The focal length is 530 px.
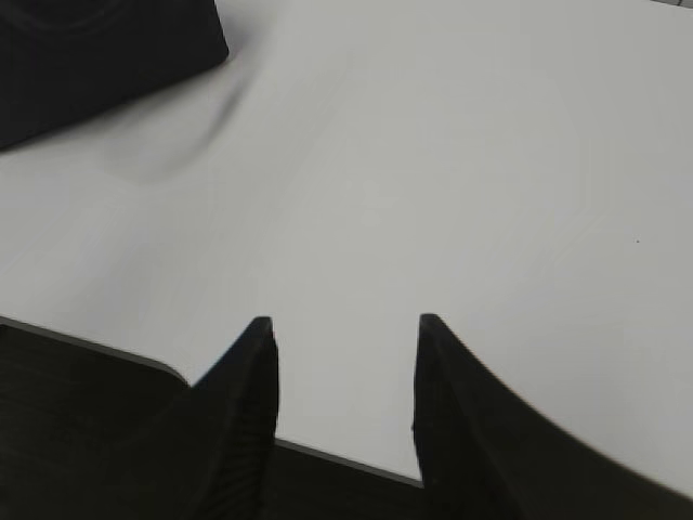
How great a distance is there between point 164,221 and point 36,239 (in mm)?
90

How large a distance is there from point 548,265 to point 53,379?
1029 millimetres

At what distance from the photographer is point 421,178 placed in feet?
1.470

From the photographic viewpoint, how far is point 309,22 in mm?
562

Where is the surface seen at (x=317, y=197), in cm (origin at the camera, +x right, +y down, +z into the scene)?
(-2.5, -3.4, 42.9)

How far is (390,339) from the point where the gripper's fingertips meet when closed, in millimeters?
248

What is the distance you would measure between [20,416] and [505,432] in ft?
3.932

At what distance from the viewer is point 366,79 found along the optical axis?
20.26 inches

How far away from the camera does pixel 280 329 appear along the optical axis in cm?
36.3

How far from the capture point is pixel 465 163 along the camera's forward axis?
0.461 meters

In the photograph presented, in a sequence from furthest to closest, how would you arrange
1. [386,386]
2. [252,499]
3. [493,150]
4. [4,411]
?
[4,411] → [493,150] → [386,386] → [252,499]

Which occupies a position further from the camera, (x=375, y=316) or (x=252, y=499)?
(x=375, y=316)

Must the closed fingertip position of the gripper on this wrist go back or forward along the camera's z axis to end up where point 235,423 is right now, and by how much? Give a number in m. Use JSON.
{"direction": "back", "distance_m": 0.044}

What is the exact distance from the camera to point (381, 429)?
0.331m

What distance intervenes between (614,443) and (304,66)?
40.8cm

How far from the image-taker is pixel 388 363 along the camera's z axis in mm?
354

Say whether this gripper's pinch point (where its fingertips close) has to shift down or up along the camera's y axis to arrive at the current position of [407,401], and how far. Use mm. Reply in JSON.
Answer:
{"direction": "down", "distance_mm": 78}

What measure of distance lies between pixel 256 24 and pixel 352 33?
100 millimetres

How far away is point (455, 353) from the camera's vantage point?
0.322ft

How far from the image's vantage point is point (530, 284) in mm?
396

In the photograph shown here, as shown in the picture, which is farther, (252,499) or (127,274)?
(127,274)

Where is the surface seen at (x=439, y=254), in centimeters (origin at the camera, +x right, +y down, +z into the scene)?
(6.9, 1.1, 40.6)

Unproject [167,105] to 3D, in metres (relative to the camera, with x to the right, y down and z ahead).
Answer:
(-0.163, -0.120, 0.478)

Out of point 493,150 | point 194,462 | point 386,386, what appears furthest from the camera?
point 493,150

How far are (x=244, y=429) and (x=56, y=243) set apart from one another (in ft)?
1.206

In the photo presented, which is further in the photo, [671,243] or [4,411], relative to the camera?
[4,411]

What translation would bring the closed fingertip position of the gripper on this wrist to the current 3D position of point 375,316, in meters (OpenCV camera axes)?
(0.020, 0.028, 0.251)
